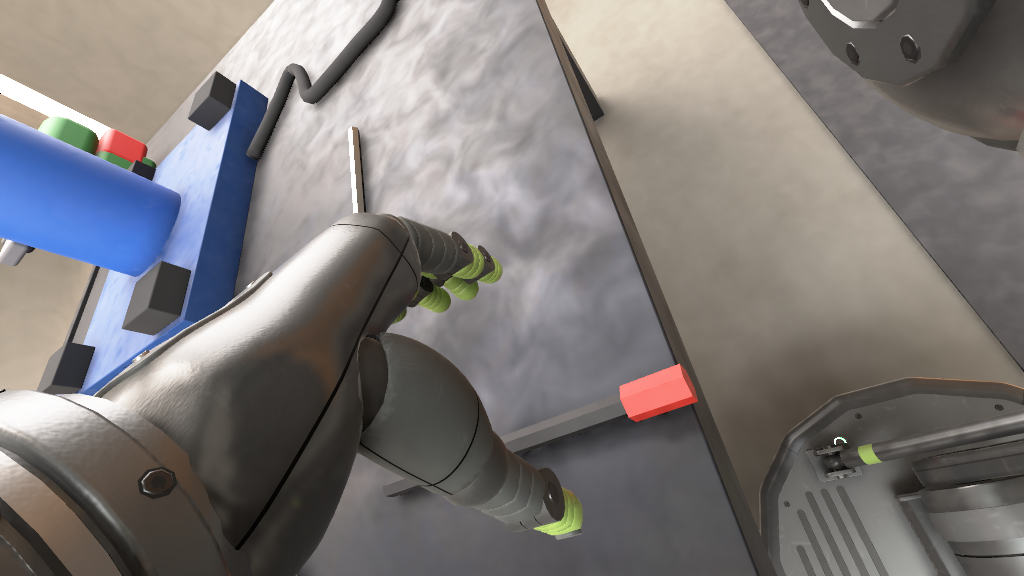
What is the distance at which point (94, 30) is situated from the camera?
183.70 inches

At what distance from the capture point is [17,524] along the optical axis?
44 mm

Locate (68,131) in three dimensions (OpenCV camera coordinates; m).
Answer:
(-1.150, -0.406, 1.102)

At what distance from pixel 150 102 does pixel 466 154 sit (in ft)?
23.307

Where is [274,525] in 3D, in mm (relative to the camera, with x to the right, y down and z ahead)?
(-36, 36, 65)

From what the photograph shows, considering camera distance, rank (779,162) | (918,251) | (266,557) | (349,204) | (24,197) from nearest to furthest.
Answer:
1. (266,557)
2. (349,204)
3. (24,197)
4. (918,251)
5. (779,162)

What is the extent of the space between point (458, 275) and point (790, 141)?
1.268m

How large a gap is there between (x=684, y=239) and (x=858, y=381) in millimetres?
512

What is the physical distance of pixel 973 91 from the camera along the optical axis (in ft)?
0.202

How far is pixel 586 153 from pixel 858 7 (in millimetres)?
316

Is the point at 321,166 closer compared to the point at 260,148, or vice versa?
the point at 321,166

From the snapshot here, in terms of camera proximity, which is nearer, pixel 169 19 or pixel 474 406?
pixel 474 406

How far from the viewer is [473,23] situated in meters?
0.561

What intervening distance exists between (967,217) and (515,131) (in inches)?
40.33

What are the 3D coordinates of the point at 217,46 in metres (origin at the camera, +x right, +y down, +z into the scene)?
(-3.472, -2.847, 5.013)

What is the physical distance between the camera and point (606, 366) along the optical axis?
0.986 feet

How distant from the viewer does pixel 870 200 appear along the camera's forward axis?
0.983 metres

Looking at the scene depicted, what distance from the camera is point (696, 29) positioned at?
142.2 centimetres

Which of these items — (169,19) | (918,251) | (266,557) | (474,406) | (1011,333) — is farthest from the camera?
(169,19)

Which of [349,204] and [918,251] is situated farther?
[918,251]

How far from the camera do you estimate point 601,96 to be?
61.16 inches

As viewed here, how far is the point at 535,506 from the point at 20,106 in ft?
26.660

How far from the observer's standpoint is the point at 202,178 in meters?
0.782
